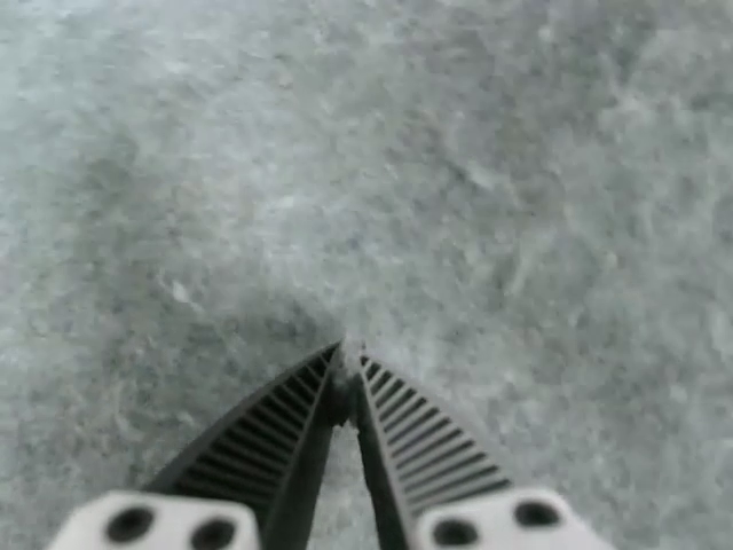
Input: Is it pixel (118, 95) or pixel (353, 411) that's farther from the camera? Answer in a sentence.
Output: Looking at pixel (118, 95) and pixel (353, 411), the one further back is pixel (118, 95).
Input: Estimate how far from the lens pixel (196, 305) is. Answer in a sentence.
Output: Relative to the camera, pixel (196, 305) sits at a depth of 15.4 centimeters.
Input: Give the depth of pixel (80, 260) relative to the camera. Tell me briefly.
Output: Pixel (80, 260) lies at roughly 16.1 centimeters from the camera.
Input: I'm trying to tell which is farther from the camera, pixel (409, 30) or pixel (660, 270). Answer in a sentence.
Output: Comparing pixel (409, 30) with pixel (660, 270), the object at greater depth is pixel (409, 30).
Input: Tell me the distance from the camera to pixel (336, 172). Tell me briefly.
Output: Along the camera's viewing axis, pixel (336, 172) is 16.0 centimeters out.
Input: Give an estimate of the distance between pixel (118, 95) and pixel (196, 305). Tell me briefly.
Output: The distance of pixel (118, 95) from pixel (196, 305) is about 7.9 centimeters.
